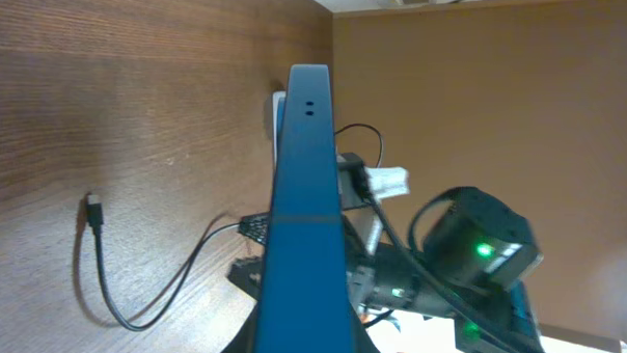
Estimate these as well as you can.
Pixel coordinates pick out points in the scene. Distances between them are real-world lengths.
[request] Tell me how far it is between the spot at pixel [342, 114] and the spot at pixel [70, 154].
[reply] ~78.3 cm
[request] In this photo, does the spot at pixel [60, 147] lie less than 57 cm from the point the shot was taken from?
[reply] yep
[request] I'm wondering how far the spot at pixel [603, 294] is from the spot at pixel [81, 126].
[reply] ~112.8 cm
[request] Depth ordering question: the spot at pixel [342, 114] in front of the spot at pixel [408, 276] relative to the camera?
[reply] nope
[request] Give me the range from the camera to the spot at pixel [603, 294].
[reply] ~84.1 cm
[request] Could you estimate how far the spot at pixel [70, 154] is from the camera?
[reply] ~25.5 cm
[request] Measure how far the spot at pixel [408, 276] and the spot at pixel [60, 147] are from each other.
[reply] ~29.3 cm
